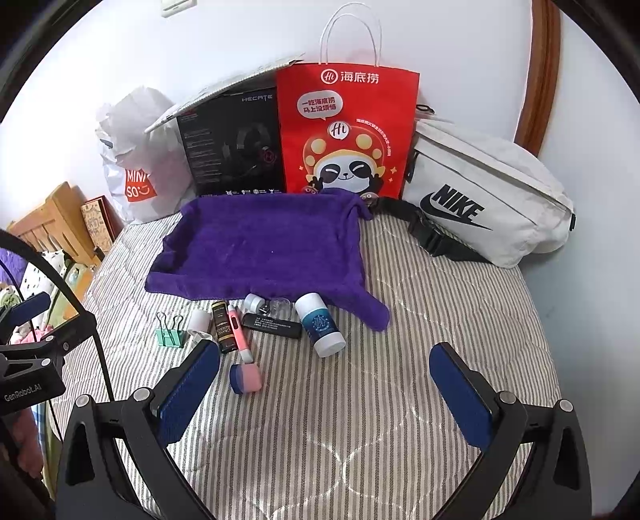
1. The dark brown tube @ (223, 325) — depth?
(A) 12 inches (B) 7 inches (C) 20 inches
A
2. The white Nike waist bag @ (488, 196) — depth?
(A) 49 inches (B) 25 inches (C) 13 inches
C
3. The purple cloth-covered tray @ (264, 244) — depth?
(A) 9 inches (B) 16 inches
B
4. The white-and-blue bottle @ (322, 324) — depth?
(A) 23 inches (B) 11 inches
B
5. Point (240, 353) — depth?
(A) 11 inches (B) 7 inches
A
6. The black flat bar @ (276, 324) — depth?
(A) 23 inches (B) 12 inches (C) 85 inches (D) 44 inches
B
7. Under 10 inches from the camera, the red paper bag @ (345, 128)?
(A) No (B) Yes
A
